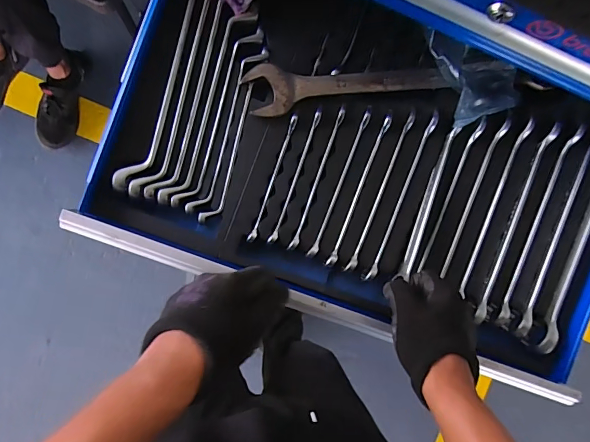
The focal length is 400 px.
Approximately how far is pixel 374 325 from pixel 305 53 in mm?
304

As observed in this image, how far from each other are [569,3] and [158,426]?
43.8cm

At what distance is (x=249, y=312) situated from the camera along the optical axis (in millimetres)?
337

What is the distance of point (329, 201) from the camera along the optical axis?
45.6 centimetres

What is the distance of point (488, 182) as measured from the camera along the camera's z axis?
0.479m

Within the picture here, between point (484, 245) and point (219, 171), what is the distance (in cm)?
32.0

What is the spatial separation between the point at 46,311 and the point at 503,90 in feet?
4.016

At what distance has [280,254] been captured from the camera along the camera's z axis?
45.9cm

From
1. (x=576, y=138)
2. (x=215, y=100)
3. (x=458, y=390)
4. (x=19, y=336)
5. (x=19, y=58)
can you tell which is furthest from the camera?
(x=19, y=336)

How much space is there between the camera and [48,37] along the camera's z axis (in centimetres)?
86.2

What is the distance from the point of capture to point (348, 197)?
459mm

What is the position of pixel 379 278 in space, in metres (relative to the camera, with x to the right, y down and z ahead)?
(0.097, 0.066, 0.465)

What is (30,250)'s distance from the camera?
1130mm

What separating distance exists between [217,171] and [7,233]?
1.004 meters

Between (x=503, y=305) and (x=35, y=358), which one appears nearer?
(x=503, y=305)

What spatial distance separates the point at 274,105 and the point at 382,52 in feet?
0.464

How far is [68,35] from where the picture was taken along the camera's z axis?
107.8cm

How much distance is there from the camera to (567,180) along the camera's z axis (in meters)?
0.488

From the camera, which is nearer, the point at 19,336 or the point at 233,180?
the point at 233,180

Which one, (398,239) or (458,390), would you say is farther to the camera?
(398,239)

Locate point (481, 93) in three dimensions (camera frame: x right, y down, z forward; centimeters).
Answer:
(20.8, -14.3, 45.4)

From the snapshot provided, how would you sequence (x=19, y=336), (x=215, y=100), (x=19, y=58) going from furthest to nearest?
(x=19, y=336) > (x=19, y=58) > (x=215, y=100)

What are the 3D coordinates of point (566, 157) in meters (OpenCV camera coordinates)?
(0.323, -0.075, 0.485)
